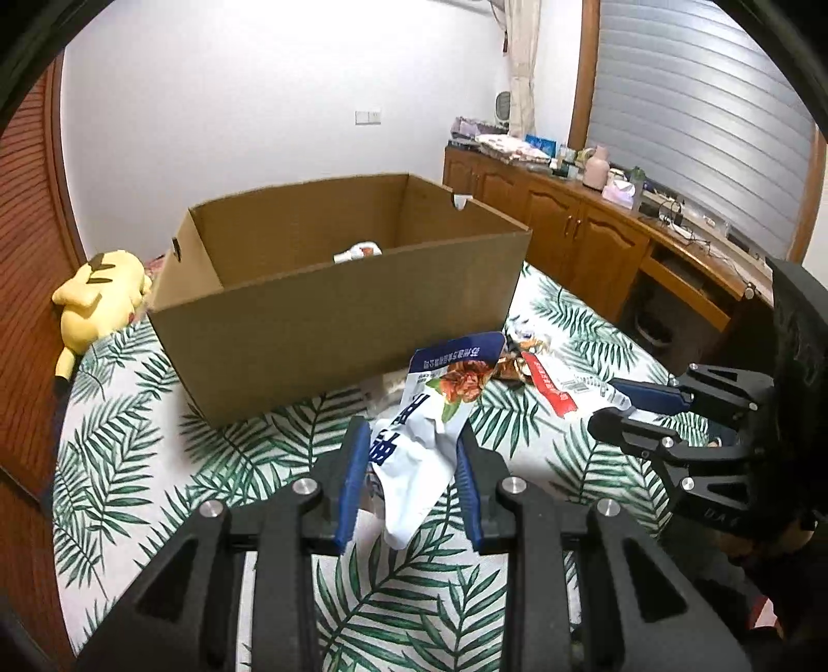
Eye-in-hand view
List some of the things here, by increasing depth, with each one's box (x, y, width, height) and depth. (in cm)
- cardboard box: [150, 174, 380, 252], 17.5 cm
- tissue box: [602, 180, 32, 29], 112.7 cm
- wooden cabinet: [563, 205, 86, 117], 118.7 cm
- pink vase: [582, 146, 28, 44], 124.2 cm
- wooden cabinet: [517, 179, 64, 104], 139.7 cm
- blue box: [525, 134, 31, 25], 154.1 cm
- light switch: [355, 111, 26, 14], 159.5 cm

